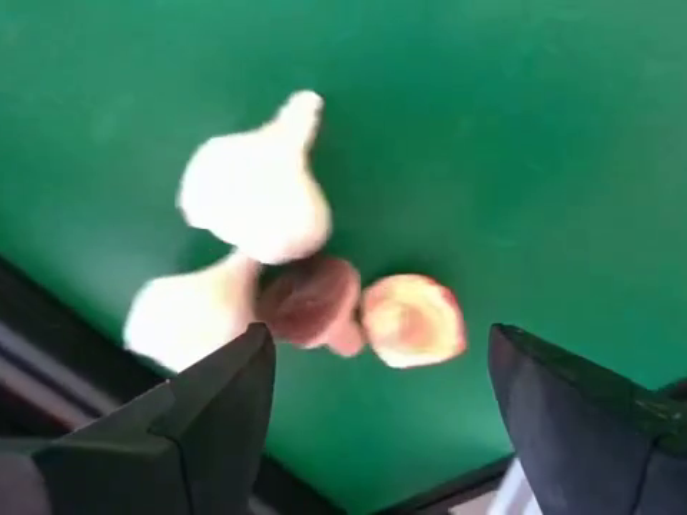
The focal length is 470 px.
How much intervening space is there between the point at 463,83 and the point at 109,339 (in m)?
0.152

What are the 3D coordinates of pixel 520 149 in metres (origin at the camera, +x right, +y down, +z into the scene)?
(0.047, -0.029, 0.124)

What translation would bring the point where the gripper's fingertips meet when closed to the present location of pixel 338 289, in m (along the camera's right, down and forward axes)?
(-0.011, -0.011, 0.024)

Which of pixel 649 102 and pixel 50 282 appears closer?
pixel 649 102

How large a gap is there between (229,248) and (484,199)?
0.260ft

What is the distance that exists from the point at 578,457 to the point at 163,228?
126 mm

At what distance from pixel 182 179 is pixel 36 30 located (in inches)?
1.99

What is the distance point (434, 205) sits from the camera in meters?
0.135

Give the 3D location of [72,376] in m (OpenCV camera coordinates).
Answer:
(-0.095, 0.042, 0.160)

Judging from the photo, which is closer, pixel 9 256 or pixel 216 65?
pixel 216 65

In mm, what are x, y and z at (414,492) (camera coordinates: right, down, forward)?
(33, 110, 213)

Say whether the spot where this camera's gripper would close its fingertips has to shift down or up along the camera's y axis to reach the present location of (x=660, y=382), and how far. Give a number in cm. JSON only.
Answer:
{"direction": "down", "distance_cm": 2.5}

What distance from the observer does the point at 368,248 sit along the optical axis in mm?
144

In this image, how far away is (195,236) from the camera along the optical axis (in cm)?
14.7

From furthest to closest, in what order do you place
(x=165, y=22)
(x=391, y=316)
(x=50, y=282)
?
(x=50, y=282) → (x=391, y=316) → (x=165, y=22)

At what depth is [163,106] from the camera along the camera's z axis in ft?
0.412

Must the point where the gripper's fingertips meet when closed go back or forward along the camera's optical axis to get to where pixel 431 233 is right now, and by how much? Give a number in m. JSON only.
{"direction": "forward", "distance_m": 0.031}

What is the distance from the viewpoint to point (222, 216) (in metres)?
0.111

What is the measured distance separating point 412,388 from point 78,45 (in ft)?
0.501

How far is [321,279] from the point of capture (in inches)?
5.31

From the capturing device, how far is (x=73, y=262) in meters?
0.156

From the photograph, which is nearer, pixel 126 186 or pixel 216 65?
pixel 216 65

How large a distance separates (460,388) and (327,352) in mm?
52

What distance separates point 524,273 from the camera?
145mm

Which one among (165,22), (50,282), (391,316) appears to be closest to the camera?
(165,22)

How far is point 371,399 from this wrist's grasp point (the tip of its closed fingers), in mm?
80

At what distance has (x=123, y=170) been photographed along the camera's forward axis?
0.137 m
